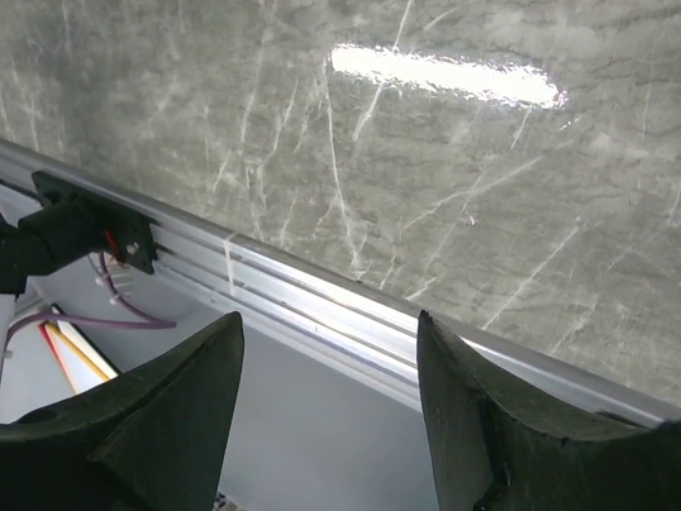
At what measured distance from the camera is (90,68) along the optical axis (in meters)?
0.42

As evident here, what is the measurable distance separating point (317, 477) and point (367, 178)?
37.5 centimetres

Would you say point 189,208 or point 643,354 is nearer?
point 643,354

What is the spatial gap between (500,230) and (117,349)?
24.02 inches

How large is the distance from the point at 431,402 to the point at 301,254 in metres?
0.26

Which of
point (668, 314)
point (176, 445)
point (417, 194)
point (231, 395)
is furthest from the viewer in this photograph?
point (417, 194)

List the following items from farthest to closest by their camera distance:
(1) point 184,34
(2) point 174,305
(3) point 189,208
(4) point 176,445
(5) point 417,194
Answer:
(2) point 174,305
(3) point 189,208
(1) point 184,34
(5) point 417,194
(4) point 176,445

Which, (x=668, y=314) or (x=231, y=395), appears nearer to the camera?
(x=231, y=395)

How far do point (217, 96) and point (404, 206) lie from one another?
0.16m

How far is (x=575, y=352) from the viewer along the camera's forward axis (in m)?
0.28

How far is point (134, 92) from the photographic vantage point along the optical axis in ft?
1.31

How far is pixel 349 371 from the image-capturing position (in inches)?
16.10

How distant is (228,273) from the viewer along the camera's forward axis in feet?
1.47

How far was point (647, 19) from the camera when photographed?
19.0 cm

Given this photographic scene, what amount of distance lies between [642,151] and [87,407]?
227 millimetres

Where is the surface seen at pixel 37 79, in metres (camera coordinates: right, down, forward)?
(-0.293, -0.171, 0.482)

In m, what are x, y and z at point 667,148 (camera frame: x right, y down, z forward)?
(0.137, -0.045, 0.205)

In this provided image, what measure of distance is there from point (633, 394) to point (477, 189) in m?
0.14

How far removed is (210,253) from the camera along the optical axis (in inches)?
17.62

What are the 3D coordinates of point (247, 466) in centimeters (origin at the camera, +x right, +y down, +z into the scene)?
(-12.2, 27.6, 64.6)

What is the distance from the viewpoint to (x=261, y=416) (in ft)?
1.79

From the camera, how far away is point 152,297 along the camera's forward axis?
562 mm

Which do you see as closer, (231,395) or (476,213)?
(231,395)
